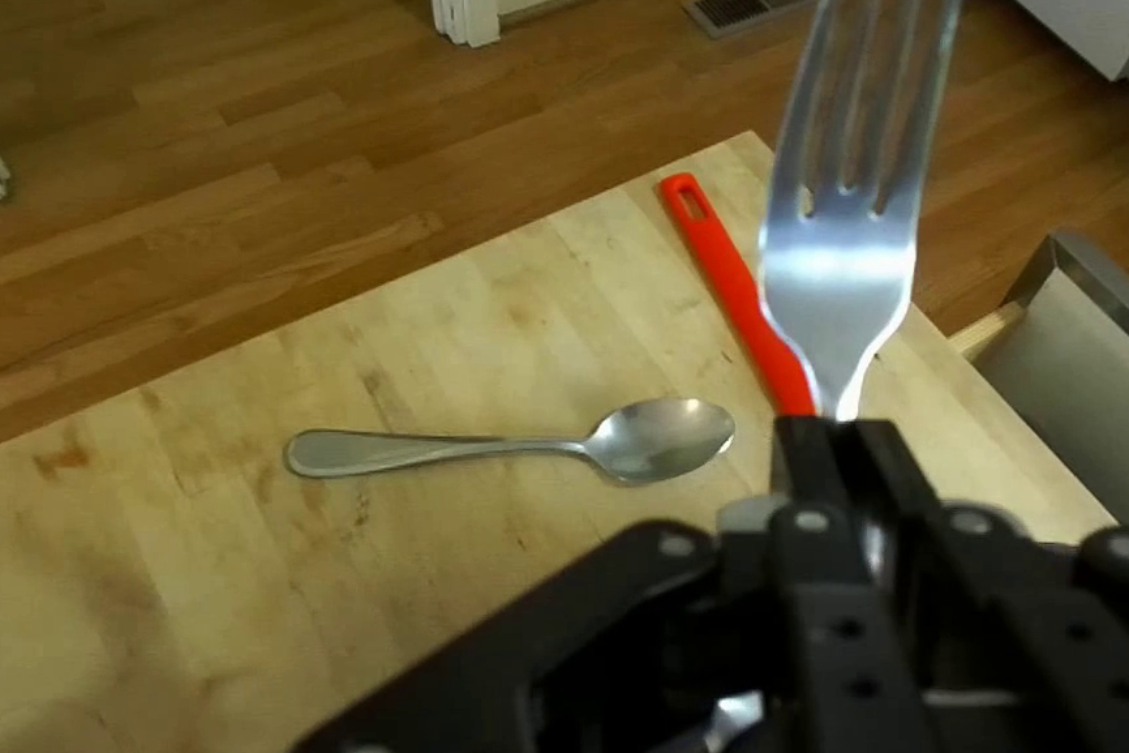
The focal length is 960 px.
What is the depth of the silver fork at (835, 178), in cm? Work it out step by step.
Actual size ≈ 2.7 cm
Edge pixels: (773, 168), (920, 194)
Apparent size = √((920 - 773)² + (194 - 168)²) = 149 px
Depth = focal length · actual size / apparent size = 960 · 2.7 / 149 = 17.4 cm
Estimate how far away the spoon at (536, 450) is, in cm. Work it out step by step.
Actual size ≈ 19.1 cm
Edge pixels: (295, 472), (732, 433)
Apparent size = √((732 - 295)² + (472 - 433)²) = 439 px
Depth = focal length · actual size / apparent size = 960 · 19.1 / 439 = 41.8 cm
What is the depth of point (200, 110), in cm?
174.1
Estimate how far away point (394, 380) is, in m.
0.445
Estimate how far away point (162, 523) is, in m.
0.398
